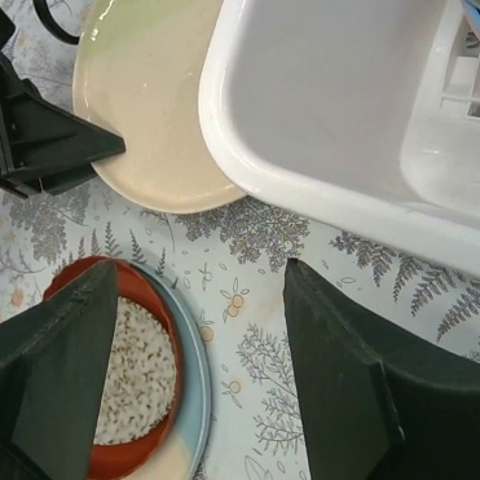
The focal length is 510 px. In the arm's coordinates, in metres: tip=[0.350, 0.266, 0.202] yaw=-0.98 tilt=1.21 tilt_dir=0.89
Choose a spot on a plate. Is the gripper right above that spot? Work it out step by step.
Plate: pixel (145, 39)
Going straight down, the gripper lands at: (400, 299)
Gap right in the picture ≈ -0.151 m
Gap up in the picture ≈ 0.194 m
Picture right, in the arm's axes = (cos(yaw), sin(yaw)) = (cos(-0.98), sin(-0.98)) = (0.557, -0.830)
Picture up, in the arm's axes = (-sin(yaw), cos(yaw)) = (0.830, 0.557)
Move = gap right × picture right + gap up × picture up = -0.151 × (0.557, -0.830) + 0.194 × (0.830, 0.557) = (0.077, 0.233) m
New position = tip + move = (0.350, 0.266) + (0.077, 0.233) = (0.427, 0.499) m
Distance to move = √(0.077² + 0.233²) = 0.245 m
Lined up (within 0.02 m)? 0.245 ≥ 0.02, so no
